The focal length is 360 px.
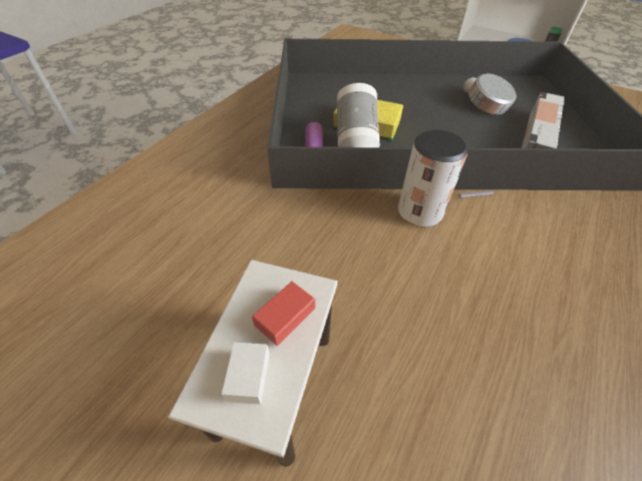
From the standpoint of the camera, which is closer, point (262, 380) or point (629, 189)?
point (262, 380)

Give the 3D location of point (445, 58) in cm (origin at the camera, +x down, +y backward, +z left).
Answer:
(-40.6, -80.3, -27.8)

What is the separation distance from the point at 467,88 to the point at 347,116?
1.129ft

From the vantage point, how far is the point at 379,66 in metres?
0.82

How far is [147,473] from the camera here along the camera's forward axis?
320 millimetres

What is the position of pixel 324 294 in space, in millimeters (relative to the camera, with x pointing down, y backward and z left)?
(49, -327, -3)

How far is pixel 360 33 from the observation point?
99.3cm

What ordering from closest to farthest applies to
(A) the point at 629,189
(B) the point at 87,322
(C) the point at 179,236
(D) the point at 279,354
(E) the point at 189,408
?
(E) the point at 189,408 → (D) the point at 279,354 → (B) the point at 87,322 → (C) the point at 179,236 → (A) the point at 629,189

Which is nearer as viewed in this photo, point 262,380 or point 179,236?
point 262,380

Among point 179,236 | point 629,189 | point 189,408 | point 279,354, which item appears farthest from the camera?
point 629,189

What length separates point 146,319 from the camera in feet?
1.37

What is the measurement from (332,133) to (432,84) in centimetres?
30.0

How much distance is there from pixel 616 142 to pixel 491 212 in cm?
30.6

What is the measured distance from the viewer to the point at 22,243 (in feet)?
1.61

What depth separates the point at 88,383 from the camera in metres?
0.37

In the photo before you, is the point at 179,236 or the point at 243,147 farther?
the point at 243,147

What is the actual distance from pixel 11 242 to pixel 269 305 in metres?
0.43

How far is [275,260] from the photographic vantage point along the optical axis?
0.48 metres

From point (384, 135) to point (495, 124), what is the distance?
0.750 feet

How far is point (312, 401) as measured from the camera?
0.36 meters

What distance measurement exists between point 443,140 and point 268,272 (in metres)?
0.28

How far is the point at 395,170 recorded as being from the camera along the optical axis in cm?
54.5

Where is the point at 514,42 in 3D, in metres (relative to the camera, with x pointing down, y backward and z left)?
(-0.428, -0.778, -0.417)
